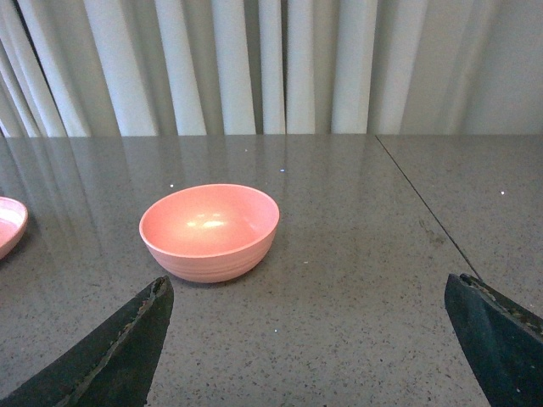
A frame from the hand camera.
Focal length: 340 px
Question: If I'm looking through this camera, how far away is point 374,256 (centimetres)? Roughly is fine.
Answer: It's about 36 cm away.

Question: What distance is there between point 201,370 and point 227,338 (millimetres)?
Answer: Approximately 33 mm.

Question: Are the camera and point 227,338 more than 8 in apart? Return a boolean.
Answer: True

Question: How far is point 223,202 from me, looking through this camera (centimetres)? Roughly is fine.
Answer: Roughly 40 cm from the viewpoint.

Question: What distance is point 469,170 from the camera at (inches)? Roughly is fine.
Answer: Roughly 22 in.

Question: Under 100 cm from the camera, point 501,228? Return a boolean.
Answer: True

